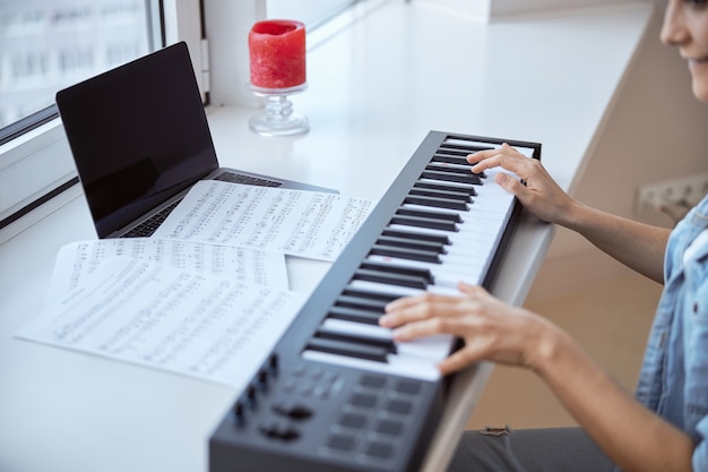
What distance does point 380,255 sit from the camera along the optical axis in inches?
41.4

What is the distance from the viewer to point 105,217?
3.82ft

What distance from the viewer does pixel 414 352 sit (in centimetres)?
88

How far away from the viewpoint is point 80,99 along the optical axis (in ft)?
3.72

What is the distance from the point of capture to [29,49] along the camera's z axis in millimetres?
1360

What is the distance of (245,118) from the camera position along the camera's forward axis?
5.37 feet

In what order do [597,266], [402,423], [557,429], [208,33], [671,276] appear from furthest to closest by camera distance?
[597,266] > [208,33] > [557,429] > [671,276] > [402,423]

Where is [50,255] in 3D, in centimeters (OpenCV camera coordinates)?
(-36, 2, 117)

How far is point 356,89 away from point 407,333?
965 millimetres

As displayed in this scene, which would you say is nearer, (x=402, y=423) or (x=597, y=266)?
(x=402, y=423)

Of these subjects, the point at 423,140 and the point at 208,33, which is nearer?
the point at 423,140

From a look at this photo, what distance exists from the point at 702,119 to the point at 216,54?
155 centimetres

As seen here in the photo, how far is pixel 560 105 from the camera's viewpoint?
1.69 metres

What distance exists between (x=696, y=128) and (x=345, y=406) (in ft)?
7.09

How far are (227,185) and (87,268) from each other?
0.28m

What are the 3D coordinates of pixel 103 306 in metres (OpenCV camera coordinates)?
(-0.26, 0.07, 1.02)

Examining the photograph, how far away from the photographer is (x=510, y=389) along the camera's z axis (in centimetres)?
229

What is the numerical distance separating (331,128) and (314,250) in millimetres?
486

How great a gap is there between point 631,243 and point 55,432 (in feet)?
2.55

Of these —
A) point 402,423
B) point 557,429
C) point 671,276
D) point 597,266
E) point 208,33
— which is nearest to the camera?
point 402,423

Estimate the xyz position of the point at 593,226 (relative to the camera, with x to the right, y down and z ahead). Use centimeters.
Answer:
(31, -1, 127)

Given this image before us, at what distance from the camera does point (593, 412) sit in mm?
907

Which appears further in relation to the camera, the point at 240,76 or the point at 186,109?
the point at 240,76
